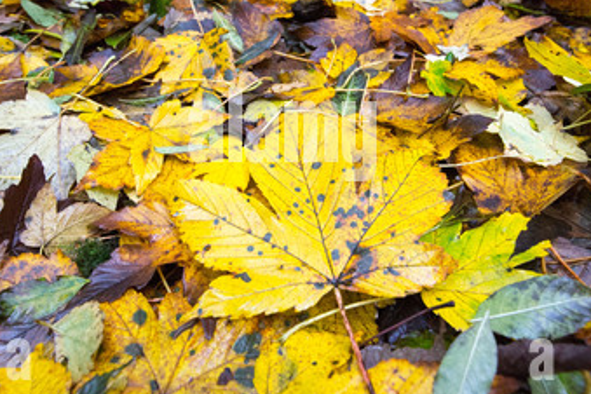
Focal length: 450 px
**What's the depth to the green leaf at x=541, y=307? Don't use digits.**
twenty-three centimetres

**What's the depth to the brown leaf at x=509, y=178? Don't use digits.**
thirty centimetres

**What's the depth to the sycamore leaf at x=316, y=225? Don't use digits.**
twenty-seven centimetres

